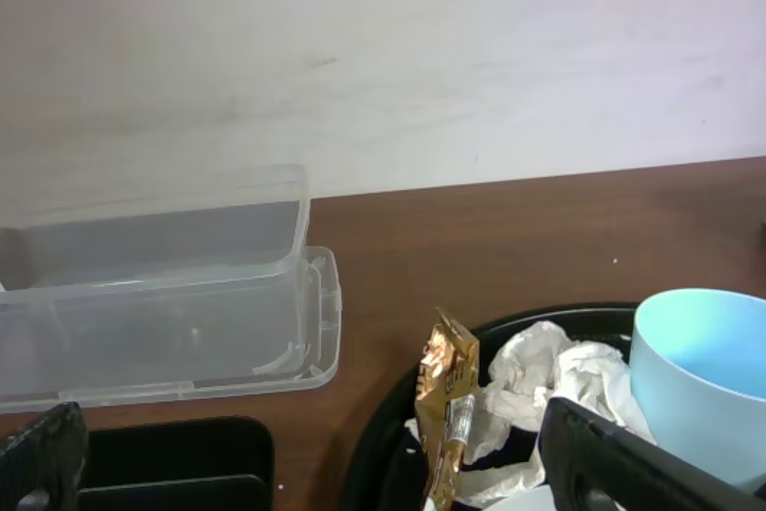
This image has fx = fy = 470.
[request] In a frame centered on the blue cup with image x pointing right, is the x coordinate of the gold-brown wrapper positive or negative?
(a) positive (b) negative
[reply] (b) negative
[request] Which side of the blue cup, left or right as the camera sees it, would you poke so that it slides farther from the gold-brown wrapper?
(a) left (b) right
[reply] (a) left
